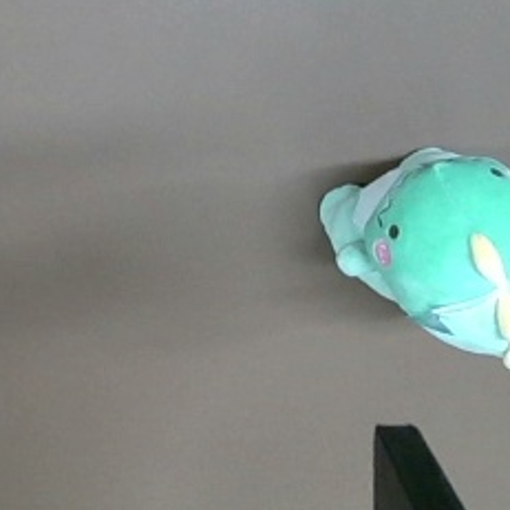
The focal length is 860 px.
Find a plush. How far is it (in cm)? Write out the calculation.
Position in the image: (449, 250)
Edge pixels: (402, 309), (505, 166)
Span in the image = sqrt((505 - 402)^2 + (309 - 166)^2) = 176 px
True span: about 10.0 cm
Depth = focal length * true span / span in the image = 860 * 10.0 / 176 = 48.9 cm
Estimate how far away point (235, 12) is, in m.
0.61
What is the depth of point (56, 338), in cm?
64.6
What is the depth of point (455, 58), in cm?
61.7
